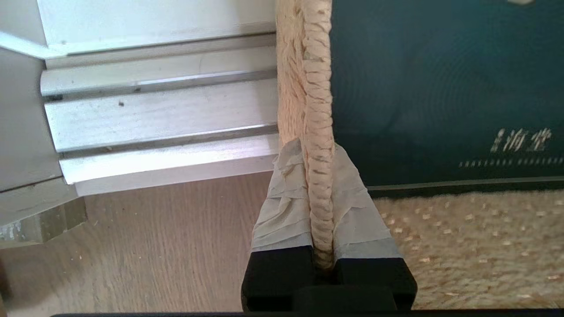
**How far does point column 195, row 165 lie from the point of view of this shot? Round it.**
8 in

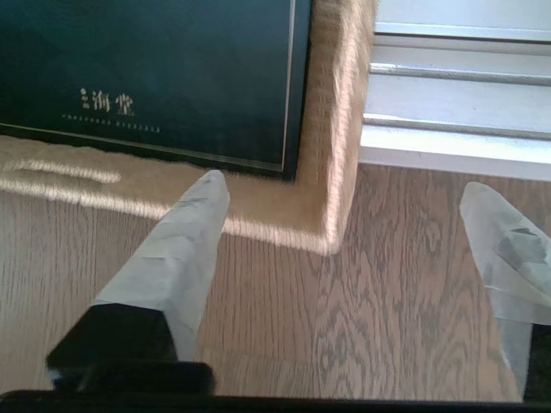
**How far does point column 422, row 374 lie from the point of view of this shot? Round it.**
15 in

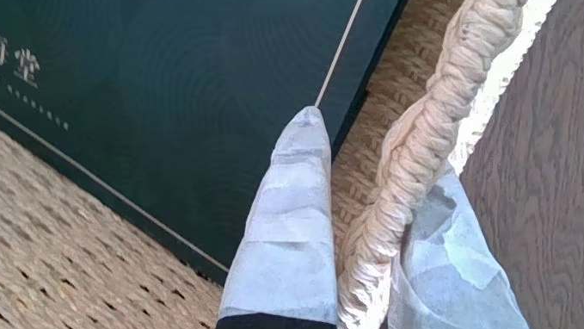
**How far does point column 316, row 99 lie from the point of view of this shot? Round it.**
7 in

